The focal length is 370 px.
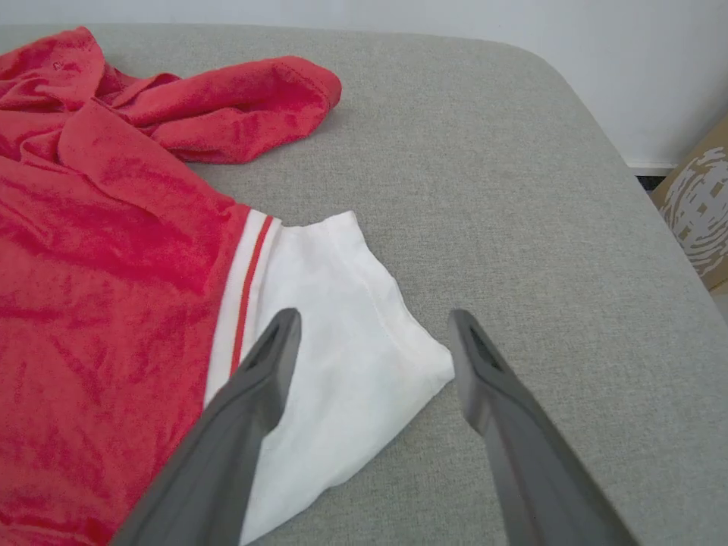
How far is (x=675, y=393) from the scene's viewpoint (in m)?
0.20

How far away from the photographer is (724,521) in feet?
0.56

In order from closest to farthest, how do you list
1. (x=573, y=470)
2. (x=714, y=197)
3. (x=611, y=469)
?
(x=573, y=470), (x=611, y=469), (x=714, y=197)

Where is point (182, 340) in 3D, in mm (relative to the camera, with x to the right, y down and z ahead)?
(-86, 32, 179)

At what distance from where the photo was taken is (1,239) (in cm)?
18.9

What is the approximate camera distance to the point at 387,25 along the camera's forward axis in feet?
1.69

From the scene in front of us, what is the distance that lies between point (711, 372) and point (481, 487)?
0.536ft

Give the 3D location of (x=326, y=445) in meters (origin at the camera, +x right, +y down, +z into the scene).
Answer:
(-0.017, 0.077, 0.166)

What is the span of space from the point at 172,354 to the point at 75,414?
44mm

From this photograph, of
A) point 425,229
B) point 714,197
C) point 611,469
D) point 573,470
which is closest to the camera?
point 573,470

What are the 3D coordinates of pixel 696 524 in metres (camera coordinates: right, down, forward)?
(0.163, 0.123, 0.169)

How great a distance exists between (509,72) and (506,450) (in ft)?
1.30

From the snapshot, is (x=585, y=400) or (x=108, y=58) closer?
(x=585, y=400)

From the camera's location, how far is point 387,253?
22.0 centimetres

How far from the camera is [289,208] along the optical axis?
22.8 centimetres

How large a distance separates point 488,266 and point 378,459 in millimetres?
125

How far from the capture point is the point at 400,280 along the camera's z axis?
0.21 m

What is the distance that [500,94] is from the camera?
1.107ft

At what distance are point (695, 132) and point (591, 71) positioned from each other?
0.972 feet

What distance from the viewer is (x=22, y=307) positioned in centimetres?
17.8

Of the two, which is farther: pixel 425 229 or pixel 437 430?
pixel 425 229

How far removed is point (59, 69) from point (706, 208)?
2.968ft

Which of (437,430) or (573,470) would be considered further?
(437,430)
